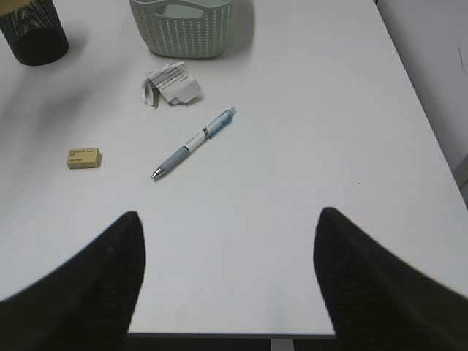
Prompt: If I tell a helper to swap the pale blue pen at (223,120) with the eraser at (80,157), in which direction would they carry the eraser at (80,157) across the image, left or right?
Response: right

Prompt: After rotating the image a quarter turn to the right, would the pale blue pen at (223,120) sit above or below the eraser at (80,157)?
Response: below

